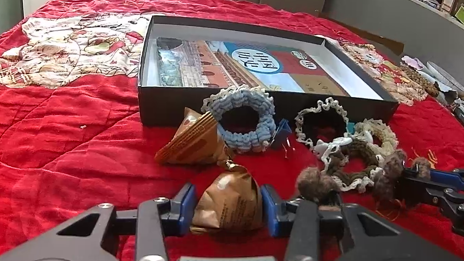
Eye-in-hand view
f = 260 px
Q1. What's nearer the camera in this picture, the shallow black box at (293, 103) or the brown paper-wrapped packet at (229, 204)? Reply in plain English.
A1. The brown paper-wrapped packet is closer to the camera.

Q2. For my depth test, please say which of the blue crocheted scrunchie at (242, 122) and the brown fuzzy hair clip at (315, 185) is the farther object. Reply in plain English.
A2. The blue crocheted scrunchie is farther.

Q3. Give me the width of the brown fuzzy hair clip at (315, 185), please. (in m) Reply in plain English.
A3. Looks like 0.02m.

